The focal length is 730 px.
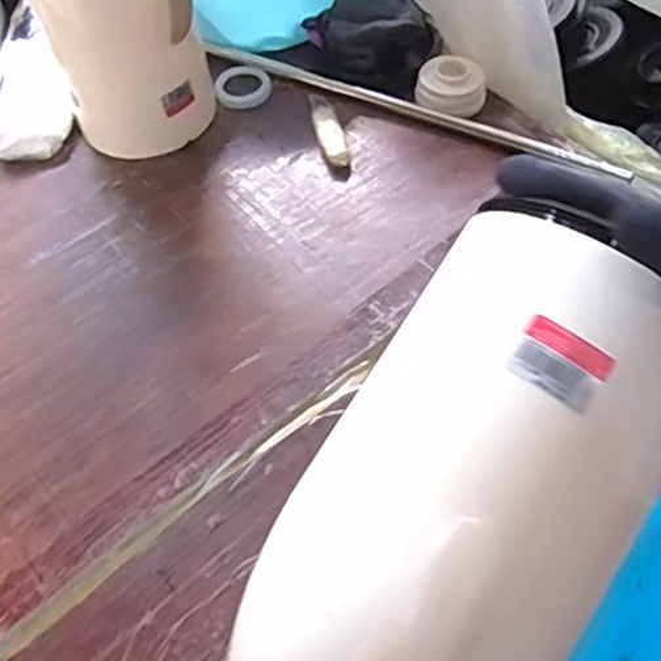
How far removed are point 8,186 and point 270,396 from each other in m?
0.335

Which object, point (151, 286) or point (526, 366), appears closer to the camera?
point (526, 366)

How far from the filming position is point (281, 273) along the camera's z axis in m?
0.600

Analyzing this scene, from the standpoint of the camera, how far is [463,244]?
0.328m

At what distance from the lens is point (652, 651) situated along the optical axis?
1.531 feet

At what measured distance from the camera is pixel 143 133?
0.671 m

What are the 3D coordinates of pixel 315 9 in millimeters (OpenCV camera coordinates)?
(-15, -331, 745)

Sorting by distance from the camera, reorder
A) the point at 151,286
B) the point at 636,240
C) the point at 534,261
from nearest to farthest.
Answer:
the point at 636,240 < the point at 534,261 < the point at 151,286

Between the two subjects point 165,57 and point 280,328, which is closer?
point 280,328

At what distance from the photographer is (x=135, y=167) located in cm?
68.3

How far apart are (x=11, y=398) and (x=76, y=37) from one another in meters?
0.307

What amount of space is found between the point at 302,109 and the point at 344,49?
77 mm

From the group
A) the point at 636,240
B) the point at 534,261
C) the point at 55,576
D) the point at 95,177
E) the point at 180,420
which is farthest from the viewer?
the point at 95,177

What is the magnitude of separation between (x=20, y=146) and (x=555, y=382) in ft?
1.959

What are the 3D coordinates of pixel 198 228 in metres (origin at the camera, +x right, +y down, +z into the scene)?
(-0.113, -0.088, 0.635)

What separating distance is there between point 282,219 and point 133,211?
134 millimetres

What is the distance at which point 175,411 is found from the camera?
536 mm

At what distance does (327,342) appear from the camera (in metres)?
0.560

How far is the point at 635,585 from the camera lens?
1.617ft

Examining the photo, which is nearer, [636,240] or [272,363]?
[636,240]

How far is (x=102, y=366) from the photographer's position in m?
0.560

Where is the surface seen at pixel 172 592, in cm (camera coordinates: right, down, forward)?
(-9.7, 16.1, 46.7)

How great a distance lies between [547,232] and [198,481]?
0.314 m
